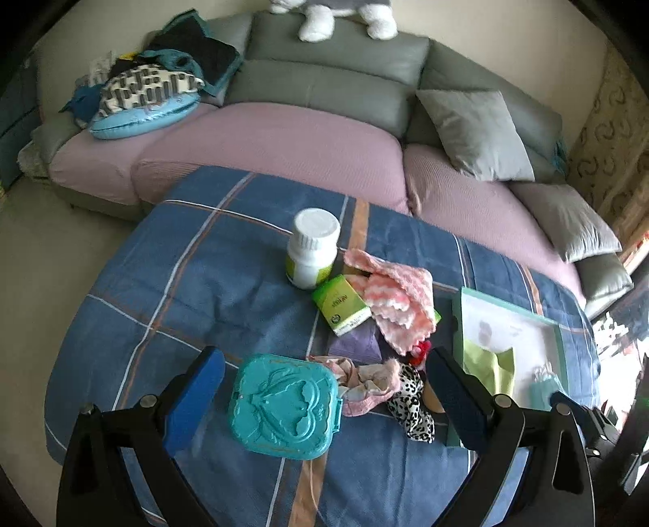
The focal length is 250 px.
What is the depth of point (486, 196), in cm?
60.4
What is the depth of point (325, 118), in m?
0.734
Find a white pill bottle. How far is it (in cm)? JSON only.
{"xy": [312, 251], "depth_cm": 26.9}
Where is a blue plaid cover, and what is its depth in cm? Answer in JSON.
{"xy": [202, 264], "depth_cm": 31.0}
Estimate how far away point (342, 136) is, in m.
0.653
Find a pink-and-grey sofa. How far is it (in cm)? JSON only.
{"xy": [283, 138], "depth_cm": 58.0}
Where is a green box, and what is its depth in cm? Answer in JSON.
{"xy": [342, 304], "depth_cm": 28.1}
